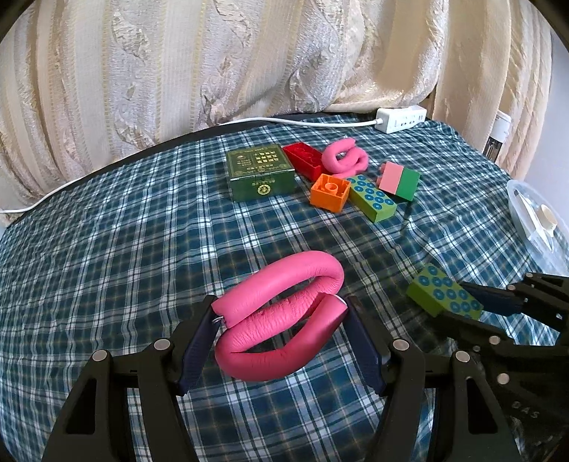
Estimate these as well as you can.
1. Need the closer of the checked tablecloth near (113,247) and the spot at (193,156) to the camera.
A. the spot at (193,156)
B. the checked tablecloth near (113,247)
B.
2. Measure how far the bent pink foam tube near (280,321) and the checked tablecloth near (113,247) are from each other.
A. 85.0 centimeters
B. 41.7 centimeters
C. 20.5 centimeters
C.
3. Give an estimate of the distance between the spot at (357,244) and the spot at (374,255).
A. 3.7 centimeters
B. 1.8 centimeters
B.
